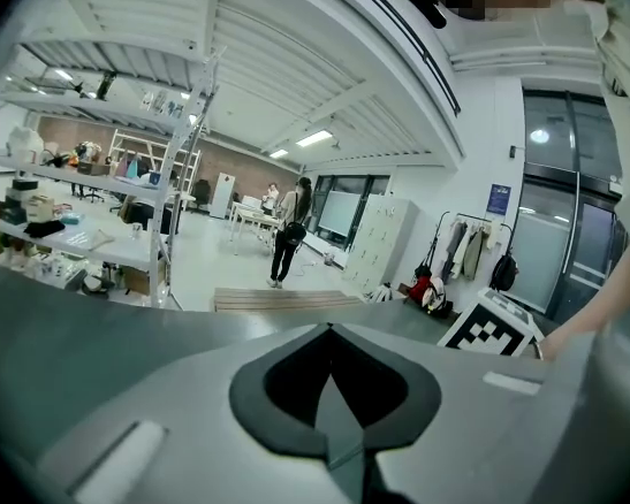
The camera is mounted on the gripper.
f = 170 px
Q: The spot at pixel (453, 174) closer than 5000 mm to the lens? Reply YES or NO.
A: YES
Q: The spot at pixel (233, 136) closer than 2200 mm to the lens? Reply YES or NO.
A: NO
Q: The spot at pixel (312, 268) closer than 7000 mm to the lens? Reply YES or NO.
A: YES
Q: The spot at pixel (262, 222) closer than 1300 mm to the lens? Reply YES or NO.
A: NO
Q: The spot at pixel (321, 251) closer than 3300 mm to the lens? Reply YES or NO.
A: NO
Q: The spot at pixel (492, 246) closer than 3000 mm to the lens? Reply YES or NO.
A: YES
